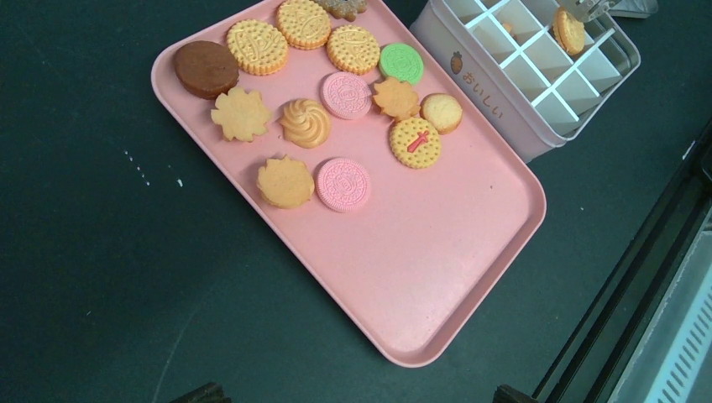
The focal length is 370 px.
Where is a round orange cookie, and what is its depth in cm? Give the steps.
Pixel: (414, 133)
Endpoints: (415, 117), (415, 168)
Size in the image = 168 - 117 = 51 px
Physical size ≈ 4.6 cm
Depth = focal length · physical size / size in the image = 370 · 4.6 / 51 = 33.4 cm
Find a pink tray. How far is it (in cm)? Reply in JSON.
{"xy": [409, 258], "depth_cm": 29.5}
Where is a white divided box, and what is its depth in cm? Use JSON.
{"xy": [537, 90], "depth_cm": 33.4}
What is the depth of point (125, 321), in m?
0.227
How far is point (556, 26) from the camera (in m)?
0.362
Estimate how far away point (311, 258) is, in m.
0.271
